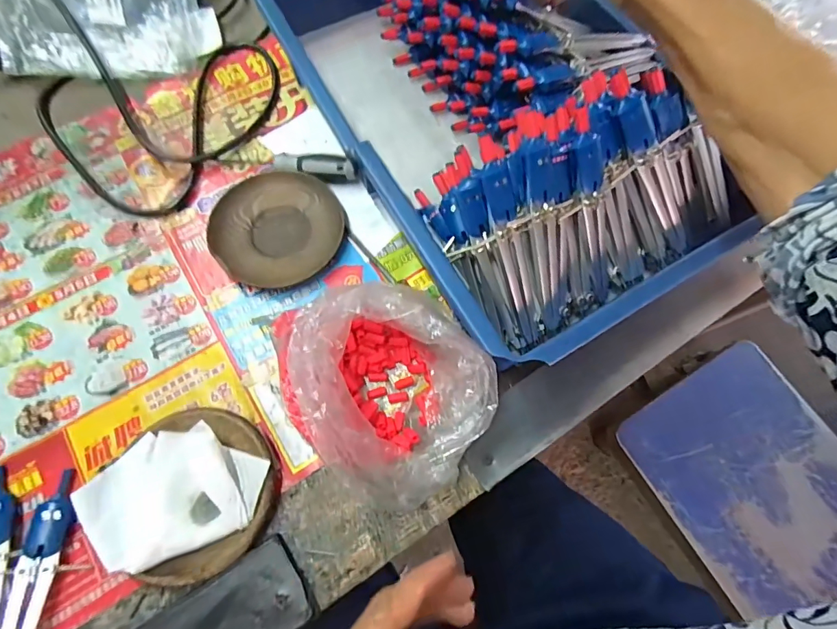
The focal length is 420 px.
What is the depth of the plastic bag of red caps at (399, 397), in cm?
29.8
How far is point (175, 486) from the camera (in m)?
0.274
